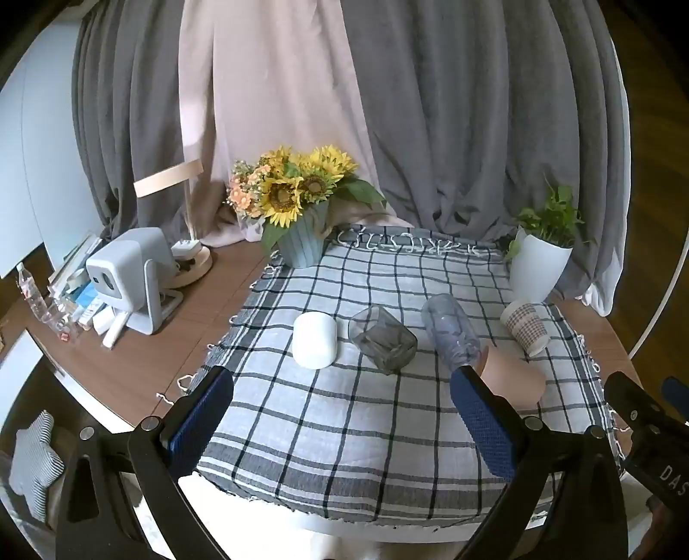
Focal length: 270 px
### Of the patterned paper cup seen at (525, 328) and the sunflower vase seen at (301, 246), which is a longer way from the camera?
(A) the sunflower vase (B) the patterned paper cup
(A)

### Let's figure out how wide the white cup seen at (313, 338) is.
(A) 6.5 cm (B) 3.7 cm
(A)

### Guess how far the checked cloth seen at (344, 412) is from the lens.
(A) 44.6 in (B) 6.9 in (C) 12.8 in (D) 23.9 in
(C)

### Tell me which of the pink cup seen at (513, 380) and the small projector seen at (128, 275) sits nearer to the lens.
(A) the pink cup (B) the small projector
(A)

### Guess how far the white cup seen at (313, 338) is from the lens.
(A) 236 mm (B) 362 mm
(B)

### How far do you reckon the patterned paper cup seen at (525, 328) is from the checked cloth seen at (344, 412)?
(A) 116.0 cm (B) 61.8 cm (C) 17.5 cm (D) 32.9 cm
(D)

